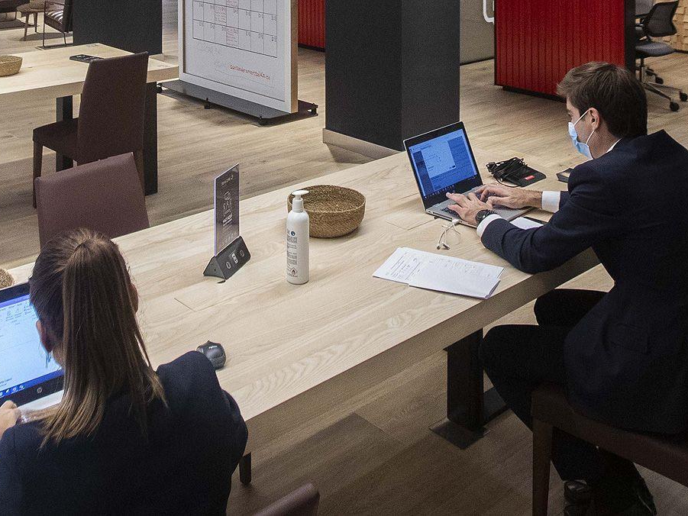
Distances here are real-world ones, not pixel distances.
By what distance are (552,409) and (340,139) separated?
4.20m

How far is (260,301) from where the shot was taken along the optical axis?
2486mm

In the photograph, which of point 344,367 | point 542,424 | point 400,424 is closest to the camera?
point 344,367

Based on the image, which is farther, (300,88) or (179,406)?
(300,88)

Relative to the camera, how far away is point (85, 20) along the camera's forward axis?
270 inches

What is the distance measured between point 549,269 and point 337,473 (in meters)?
1.00

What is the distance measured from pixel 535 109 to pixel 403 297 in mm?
5321

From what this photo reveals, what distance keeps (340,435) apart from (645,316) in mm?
1277

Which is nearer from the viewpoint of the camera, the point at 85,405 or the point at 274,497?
the point at 85,405

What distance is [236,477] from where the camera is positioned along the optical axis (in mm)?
3066

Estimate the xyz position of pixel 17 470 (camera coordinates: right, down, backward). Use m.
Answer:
(-0.51, 0.33, -1.44)

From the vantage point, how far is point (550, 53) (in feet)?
25.2

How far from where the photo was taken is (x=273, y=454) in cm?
318

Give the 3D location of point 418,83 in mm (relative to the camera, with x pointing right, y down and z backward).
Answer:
(482, -1136, -6117)

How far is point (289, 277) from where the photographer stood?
2591mm

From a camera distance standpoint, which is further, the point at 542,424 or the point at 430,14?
the point at 430,14

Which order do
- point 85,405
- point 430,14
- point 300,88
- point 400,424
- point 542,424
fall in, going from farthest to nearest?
point 300,88 → point 430,14 → point 400,424 → point 542,424 → point 85,405

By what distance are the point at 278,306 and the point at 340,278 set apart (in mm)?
242

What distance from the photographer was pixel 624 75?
268cm

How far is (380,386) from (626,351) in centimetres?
135

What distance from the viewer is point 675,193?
2377 millimetres

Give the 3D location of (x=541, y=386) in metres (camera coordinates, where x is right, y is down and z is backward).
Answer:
(0.55, 0.36, -2.62)

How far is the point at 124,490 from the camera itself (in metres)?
1.51
